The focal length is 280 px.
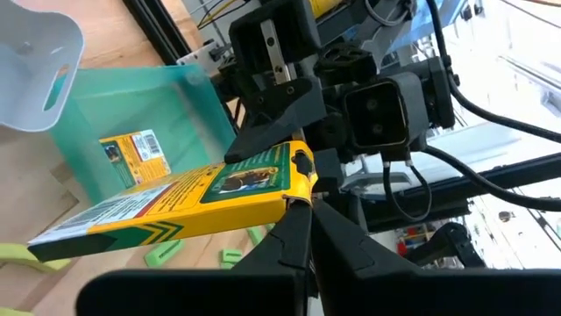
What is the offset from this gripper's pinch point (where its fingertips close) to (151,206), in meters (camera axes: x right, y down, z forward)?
(-0.066, 0.000, 0.010)

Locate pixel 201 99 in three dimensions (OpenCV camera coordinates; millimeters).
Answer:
(-152, -113, 527)

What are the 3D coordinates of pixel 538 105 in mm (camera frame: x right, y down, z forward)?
(3091, -662, 3392)

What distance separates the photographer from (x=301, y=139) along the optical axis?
0.20 metres

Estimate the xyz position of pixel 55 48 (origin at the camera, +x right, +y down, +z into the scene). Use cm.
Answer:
(-23.0, -11.3, 28.3)

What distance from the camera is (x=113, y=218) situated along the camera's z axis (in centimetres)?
11.8

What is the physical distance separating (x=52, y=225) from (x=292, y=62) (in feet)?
0.91

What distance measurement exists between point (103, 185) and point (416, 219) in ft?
1.70

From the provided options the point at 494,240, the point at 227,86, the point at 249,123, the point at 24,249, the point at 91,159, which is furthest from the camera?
the point at 494,240

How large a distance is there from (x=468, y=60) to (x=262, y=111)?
15.216ft

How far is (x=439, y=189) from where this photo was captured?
538 mm

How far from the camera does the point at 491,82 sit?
12.102 ft

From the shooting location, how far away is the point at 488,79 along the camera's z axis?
370.2cm

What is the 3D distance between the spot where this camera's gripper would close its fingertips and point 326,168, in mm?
85

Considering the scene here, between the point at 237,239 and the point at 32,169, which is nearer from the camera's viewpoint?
the point at 32,169

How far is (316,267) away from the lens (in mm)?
92

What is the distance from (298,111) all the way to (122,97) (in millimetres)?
327

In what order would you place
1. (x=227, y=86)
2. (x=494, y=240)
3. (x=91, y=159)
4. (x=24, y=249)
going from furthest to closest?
(x=494, y=240)
(x=227, y=86)
(x=91, y=159)
(x=24, y=249)

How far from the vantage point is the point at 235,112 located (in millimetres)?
630

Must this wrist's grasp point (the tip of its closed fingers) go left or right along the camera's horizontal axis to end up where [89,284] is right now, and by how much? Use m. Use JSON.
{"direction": "left", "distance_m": 0.035}

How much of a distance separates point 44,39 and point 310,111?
11.46 inches

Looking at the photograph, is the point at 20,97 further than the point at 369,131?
Yes

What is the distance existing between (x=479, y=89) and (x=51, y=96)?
15.147 feet

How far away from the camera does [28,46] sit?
286mm

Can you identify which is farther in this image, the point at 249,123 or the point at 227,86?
the point at 227,86

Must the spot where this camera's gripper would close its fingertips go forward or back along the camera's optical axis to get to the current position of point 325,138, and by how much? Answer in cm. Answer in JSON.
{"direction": "forward", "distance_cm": 10.1}

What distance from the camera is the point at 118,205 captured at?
0.14m
